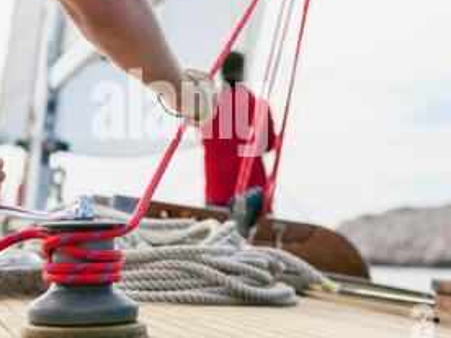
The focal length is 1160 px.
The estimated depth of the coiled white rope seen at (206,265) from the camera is 3.75m.
